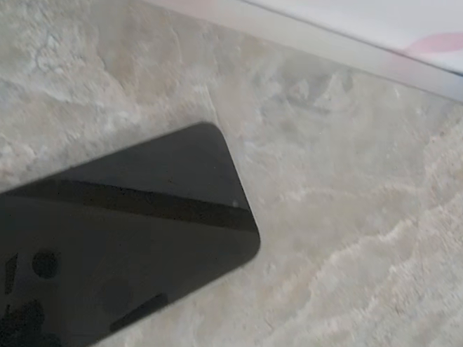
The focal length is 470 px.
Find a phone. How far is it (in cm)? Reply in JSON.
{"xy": [17, 277], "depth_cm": 19.3}
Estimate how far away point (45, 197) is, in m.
0.203
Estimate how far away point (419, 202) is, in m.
0.298
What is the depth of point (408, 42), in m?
0.331
